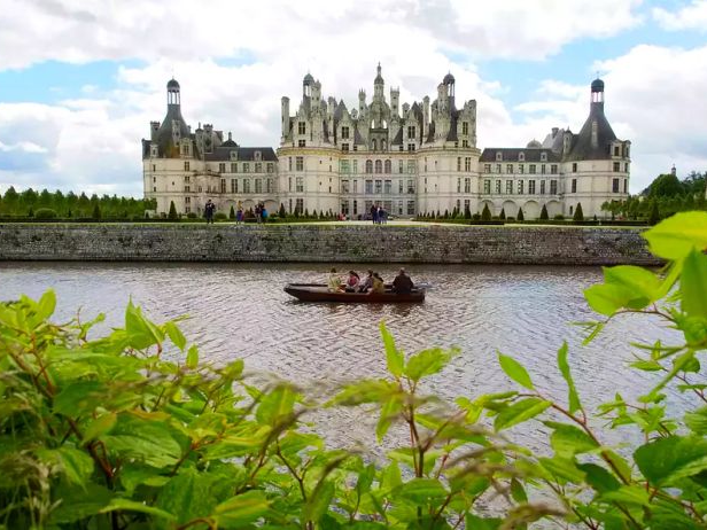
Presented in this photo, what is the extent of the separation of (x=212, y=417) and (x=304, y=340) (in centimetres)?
1375

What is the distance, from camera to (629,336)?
15362 millimetres

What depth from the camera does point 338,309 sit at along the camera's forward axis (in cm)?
1908

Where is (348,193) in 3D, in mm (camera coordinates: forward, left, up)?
(74859, 616, 8794)

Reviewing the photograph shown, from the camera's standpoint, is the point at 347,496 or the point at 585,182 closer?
the point at 347,496

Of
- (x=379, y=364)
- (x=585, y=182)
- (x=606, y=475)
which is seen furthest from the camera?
(x=585, y=182)

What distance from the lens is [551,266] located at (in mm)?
33267

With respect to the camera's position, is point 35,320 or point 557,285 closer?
point 35,320

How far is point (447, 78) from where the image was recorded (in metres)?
71.4

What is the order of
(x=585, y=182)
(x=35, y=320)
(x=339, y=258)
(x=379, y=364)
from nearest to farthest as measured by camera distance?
(x=35, y=320) < (x=379, y=364) < (x=339, y=258) < (x=585, y=182)

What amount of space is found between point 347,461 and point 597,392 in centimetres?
1040

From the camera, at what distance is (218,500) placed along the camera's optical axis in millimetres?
1227

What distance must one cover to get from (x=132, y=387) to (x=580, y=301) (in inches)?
848

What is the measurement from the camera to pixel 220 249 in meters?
35.5

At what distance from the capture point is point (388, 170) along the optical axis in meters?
74.2

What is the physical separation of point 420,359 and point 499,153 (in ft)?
251

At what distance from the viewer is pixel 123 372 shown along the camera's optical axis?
1310 mm

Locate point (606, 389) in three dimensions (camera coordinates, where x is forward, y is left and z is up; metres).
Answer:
(11.14, -4.67, -2.30)

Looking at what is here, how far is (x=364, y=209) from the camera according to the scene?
74.8m

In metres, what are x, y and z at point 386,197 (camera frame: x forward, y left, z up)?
(74.42, -4.00, 8.20)

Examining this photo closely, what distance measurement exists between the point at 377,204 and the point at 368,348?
61510 millimetres

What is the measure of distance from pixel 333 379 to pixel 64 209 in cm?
5878

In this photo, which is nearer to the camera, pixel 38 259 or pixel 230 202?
pixel 38 259
